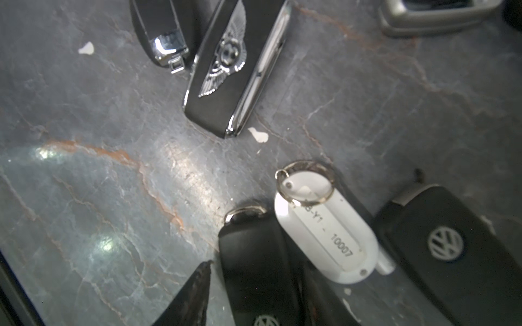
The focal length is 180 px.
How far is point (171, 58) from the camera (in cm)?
8.9
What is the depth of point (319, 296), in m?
0.072
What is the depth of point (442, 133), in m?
0.086
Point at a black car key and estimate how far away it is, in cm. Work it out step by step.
Location: (258, 275)
Opposite edges: (223, 276), (289, 262)
Apparent size = √((289 - 223)² + (276 - 262)²) = 67 px
Physical size ≈ 3.2 cm
Distance = focal length × physical size / apparent size = 180 × 3.2 / 67 = 8.6 cm
